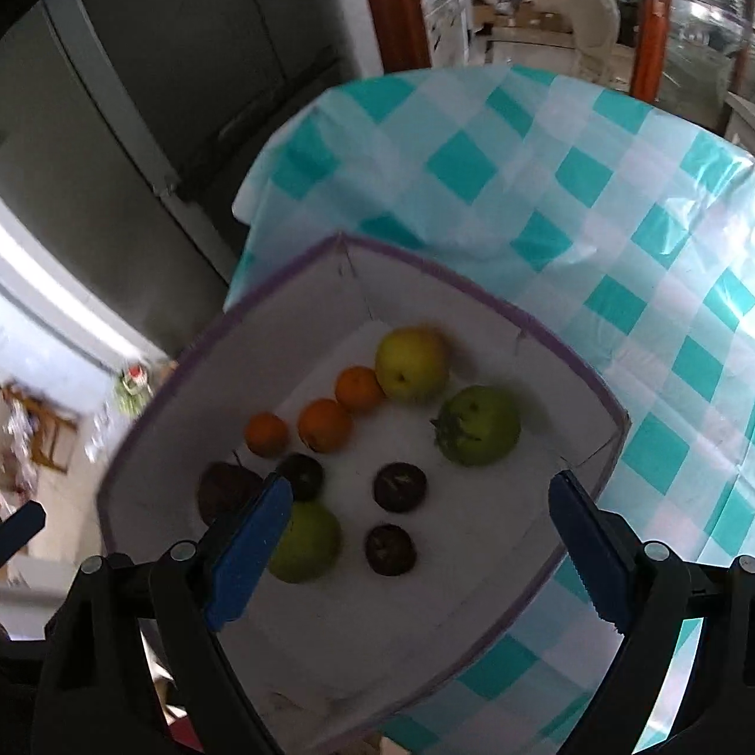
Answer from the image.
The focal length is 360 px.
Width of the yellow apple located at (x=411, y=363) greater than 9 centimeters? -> no
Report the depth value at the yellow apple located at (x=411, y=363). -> I'd estimate 26.7 centimeters.
